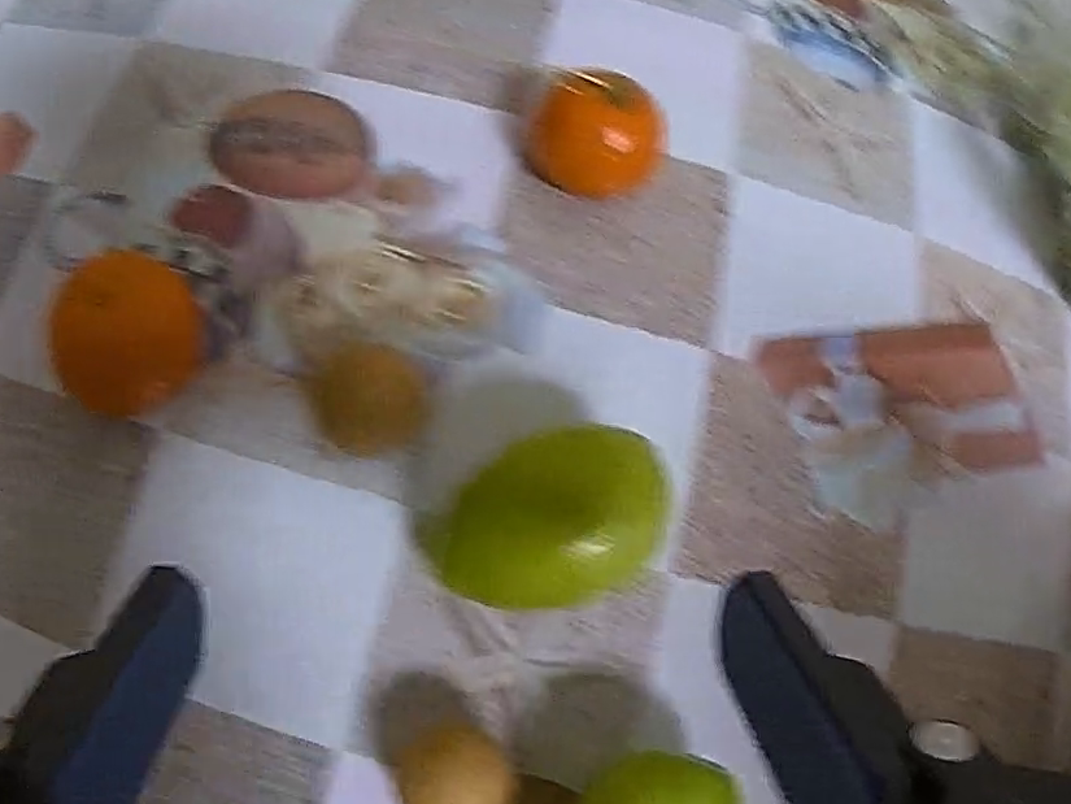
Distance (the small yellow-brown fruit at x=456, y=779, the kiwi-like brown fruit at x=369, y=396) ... 9cm
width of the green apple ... 4cm
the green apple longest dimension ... 5cm
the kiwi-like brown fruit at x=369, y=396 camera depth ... 18cm
